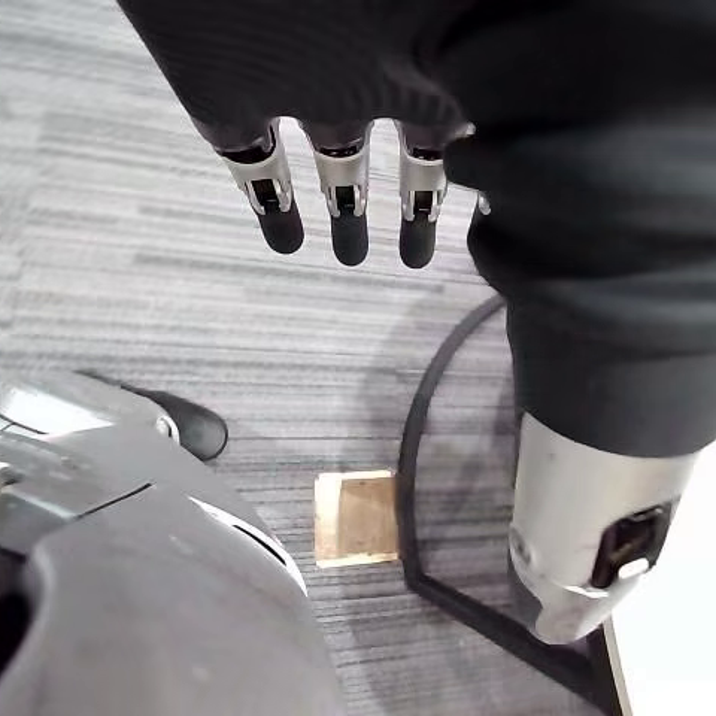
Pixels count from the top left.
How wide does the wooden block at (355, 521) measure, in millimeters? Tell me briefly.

The span of the wooden block at (355, 521) from edge to edge is 100 millimeters.

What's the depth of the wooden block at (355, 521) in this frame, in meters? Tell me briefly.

The estimated depth of the wooden block at (355, 521) from the camera is 0.568 meters.

